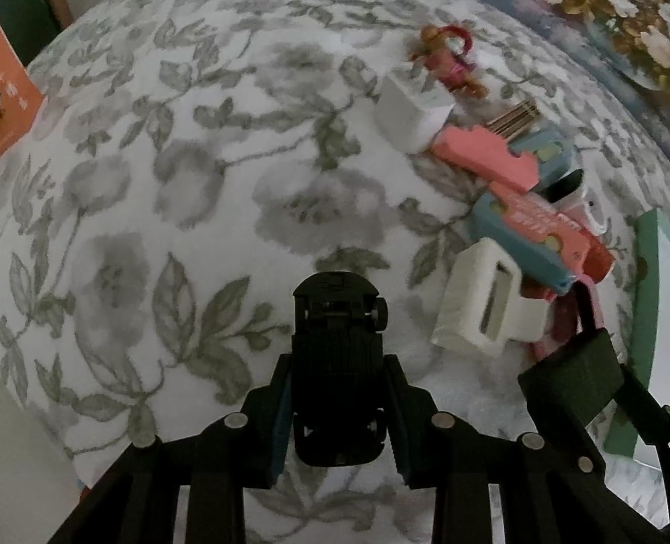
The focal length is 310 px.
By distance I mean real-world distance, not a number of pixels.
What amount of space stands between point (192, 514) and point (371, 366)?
7.4 centimetres

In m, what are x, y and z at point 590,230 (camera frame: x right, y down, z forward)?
(0.154, -0.027, 0.136)

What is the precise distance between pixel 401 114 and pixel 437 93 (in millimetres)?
22

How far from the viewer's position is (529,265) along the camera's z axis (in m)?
0.13

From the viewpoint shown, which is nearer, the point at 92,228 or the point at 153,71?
the point at 92,228

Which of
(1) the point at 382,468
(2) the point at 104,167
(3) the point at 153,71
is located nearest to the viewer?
(1) the point at 382,468

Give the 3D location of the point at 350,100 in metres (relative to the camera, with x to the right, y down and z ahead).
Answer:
(0.010, -0.106, 0.169)

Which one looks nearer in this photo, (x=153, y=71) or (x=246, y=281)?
(x=246, y=281)

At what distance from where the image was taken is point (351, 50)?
0.601ft

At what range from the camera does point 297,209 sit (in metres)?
0.14

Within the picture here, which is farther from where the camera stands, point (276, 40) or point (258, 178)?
point (276, 40)

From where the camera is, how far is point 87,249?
0.13 metres

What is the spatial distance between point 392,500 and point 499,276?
0.387ft

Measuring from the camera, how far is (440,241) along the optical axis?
0.493ft

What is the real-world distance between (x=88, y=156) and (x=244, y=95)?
0.360 ft

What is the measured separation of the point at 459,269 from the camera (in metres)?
0.14

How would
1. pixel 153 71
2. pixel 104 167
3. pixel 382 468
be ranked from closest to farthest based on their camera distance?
pixel 382 468, pixel 104 167, pixel 153 71

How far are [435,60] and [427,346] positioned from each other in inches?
7.16

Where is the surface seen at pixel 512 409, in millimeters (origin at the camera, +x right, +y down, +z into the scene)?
(95, 73, 132)

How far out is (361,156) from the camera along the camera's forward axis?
0.16 meters

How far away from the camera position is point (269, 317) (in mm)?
131

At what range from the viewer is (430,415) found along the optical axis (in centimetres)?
7.9

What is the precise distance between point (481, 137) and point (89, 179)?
23.3 cm
